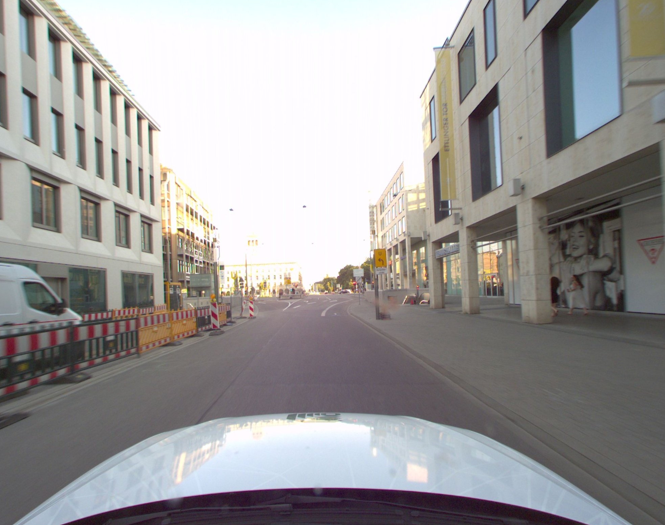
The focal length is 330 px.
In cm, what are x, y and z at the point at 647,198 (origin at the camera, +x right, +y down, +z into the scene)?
(710, -140, 814)

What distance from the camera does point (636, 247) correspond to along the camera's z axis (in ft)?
38.8

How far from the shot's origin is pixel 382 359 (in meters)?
7.02

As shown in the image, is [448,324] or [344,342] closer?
[344,342]

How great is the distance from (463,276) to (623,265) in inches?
241

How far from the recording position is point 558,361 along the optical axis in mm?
6244

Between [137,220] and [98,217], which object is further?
[137,220]

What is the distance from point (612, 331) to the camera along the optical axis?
906 cm

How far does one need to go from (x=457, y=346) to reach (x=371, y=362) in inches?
108

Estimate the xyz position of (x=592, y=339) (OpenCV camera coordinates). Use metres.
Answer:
(6.22, 1.85, 8.29)

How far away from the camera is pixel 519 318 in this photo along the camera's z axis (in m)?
13.2

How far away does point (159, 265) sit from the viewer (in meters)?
20.9

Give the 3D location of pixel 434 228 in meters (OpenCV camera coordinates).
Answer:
(6.26, -2.05, 21.28)

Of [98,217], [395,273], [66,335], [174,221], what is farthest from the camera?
[395,273]

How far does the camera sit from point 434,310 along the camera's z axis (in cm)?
1989

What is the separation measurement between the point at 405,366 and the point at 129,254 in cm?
1743

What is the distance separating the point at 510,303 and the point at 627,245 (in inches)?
291

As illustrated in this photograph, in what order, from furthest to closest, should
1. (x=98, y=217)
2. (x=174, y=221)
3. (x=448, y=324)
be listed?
(x=174, y=221), (x=98, y=217), (x=448, y=324)

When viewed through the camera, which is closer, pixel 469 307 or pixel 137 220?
pixel 469 307

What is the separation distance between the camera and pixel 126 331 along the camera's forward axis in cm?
741

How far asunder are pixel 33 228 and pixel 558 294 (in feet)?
66.5

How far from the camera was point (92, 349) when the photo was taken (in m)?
6.28

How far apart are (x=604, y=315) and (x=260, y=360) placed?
12.8 m
